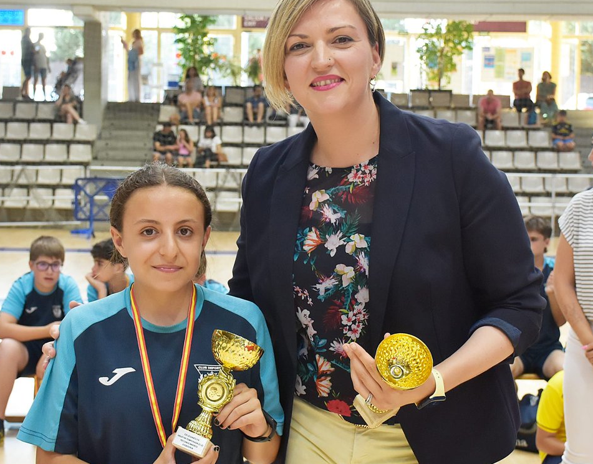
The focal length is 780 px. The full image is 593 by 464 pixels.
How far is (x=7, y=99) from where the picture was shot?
16.8 meters

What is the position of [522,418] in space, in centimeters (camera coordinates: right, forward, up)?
(118, 402, -97)

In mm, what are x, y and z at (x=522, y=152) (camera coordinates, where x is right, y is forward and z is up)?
(4325, 14692, 1525)

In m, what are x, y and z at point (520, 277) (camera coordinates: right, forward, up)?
(0.41, 1.42, -0.08)

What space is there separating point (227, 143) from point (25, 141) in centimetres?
397

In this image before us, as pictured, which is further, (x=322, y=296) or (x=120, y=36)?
(x=120, y=36)

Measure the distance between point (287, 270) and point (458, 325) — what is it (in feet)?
1.12

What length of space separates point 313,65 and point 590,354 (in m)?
1.61

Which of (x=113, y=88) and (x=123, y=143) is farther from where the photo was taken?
(x=113, y=88)

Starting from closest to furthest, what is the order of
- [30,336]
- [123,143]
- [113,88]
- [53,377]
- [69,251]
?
1. [53,377]
2. [30,336]
3. [69,251]
4. [123,143]
5. [113,88]

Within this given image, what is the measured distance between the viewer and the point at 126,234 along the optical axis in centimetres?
159

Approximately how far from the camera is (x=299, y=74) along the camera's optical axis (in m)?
1.46

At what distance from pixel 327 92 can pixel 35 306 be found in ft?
11.3

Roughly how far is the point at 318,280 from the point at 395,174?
0.82 feet

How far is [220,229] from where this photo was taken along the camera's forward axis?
13773 mm

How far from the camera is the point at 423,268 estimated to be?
141 cm

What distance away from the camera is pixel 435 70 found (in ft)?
63.0

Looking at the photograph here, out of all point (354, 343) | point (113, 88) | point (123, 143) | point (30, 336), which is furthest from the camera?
point (113, 88)

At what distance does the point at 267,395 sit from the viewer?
1541 millimetres

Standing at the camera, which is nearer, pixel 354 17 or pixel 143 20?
pixel 354 17

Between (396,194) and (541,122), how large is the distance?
51.5 ft

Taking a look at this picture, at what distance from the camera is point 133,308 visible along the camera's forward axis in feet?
5.13

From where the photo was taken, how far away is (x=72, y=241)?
11842mm
